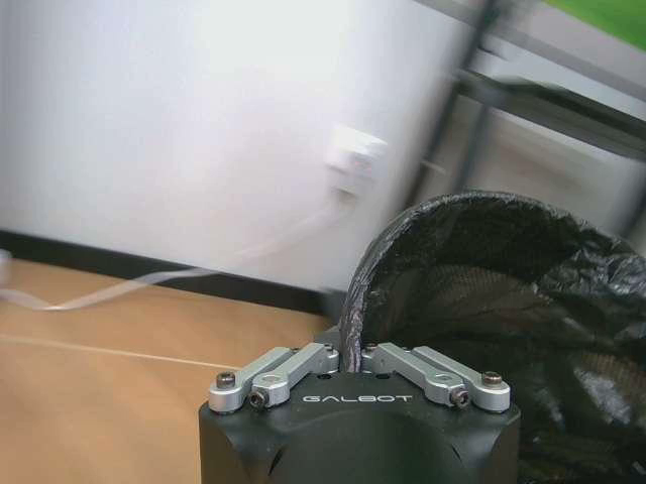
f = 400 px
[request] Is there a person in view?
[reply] No, I don't see anyone here.
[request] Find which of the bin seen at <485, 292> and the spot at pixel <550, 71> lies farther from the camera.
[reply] It's the spot at pixel <550, 71>.
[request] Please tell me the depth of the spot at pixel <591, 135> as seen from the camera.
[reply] 71.9 centimetres from the camera.
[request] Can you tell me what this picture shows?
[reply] A black gripper with silver fingers is at the rim of a mesh bin lined with a black plastic bag, with a white cable running to a plug on the wall behind.
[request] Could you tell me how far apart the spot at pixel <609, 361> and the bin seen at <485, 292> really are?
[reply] About 8.6 centimetres.
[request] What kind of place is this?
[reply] It looks like an indoor room with a light brown floor and a plain white wall.
